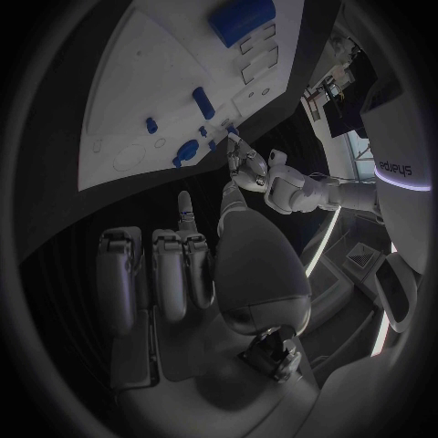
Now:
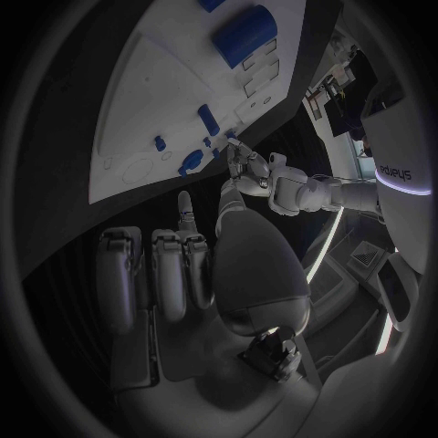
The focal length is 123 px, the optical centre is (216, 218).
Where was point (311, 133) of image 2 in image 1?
[309, 133]
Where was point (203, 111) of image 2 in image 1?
[198, 94]
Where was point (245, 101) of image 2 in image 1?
[243, 90]
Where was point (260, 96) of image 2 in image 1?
[258, 85]
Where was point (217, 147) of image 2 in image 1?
[214, 138]
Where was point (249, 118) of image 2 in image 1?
[247, 110]
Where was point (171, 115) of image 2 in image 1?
[163, 95]
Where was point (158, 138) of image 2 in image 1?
[149, 119]
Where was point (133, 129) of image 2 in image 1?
[123, 107]
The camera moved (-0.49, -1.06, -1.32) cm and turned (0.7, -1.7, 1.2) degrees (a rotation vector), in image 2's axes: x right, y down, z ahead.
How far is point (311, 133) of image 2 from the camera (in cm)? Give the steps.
Same point in image 1: (309, 133)
Lens distortion: too large to triangulate
Estimated depth ≈ 128.4 cm
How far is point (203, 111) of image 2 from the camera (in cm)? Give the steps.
Same point in image 1: (198, 94)
Lens distortion: too large to triangulate
Estimated depth ≈ 14.8 cm
